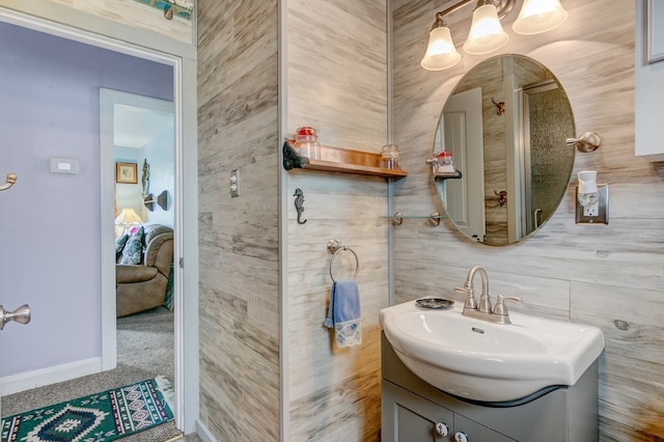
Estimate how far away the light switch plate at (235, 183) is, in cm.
158.0
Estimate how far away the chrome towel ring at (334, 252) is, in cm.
141.3
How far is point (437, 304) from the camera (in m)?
1.354
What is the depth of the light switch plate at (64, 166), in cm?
243.0
